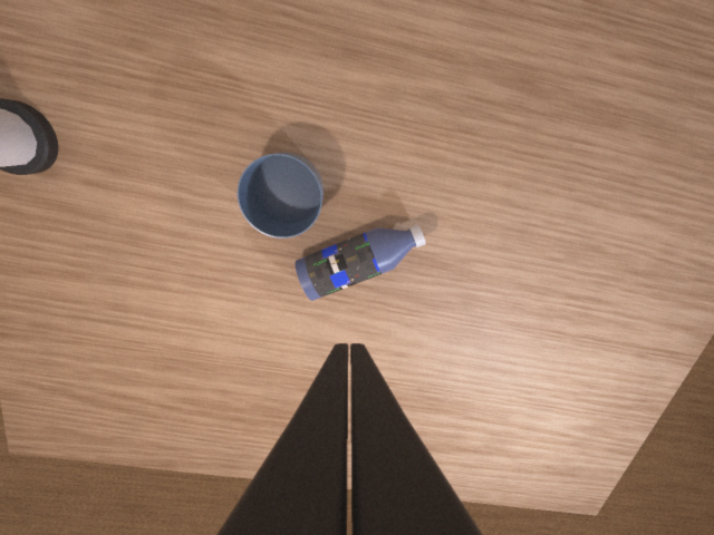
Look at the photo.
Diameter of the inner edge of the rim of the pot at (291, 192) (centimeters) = 9.9
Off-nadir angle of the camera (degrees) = 21
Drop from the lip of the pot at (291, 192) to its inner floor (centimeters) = 6.9
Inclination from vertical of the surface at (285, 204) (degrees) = 90
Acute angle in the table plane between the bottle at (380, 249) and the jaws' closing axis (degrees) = 22
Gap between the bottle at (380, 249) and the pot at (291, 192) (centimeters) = 4.1
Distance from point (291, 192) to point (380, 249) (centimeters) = 15.0
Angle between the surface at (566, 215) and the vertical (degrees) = 90
